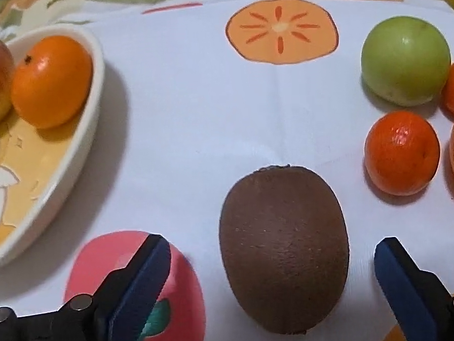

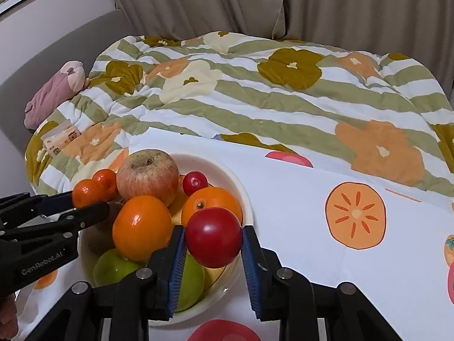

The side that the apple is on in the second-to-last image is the right.
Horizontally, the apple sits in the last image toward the left.
